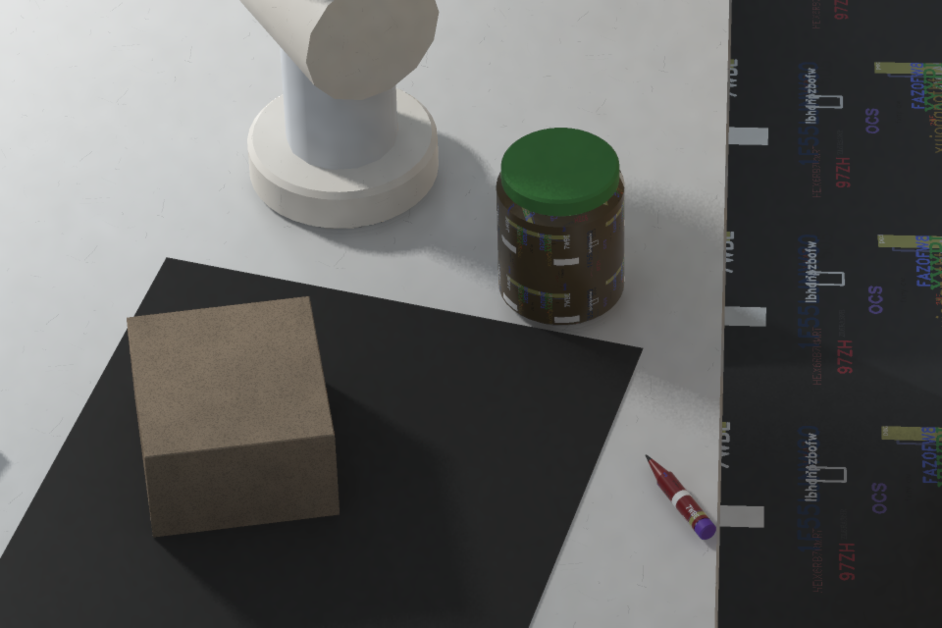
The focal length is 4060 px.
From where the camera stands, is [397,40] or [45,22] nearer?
[397,40]

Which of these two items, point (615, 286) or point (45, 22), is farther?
point (45, 22)

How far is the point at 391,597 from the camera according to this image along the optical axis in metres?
2.681

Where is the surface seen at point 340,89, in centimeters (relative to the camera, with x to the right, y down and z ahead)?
(-9.2, -15.9, 287.7)

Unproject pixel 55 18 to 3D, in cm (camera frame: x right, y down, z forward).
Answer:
(-32.3, -23.0, 315.6)

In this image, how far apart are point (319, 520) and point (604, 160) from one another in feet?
1.076

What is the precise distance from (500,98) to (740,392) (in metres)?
0.864

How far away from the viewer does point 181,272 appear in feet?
9.605

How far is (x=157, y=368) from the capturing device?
274.1 centimetres

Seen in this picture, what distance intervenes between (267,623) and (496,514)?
0.180 meters

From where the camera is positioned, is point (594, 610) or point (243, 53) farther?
point (243, 53)

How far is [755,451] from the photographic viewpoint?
3.806m

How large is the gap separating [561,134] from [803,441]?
1025mm

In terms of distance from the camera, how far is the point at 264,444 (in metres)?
2.685

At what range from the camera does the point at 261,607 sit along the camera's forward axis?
8.780 feet

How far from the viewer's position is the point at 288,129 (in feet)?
9.730

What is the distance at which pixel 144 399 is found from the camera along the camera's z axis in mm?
2718
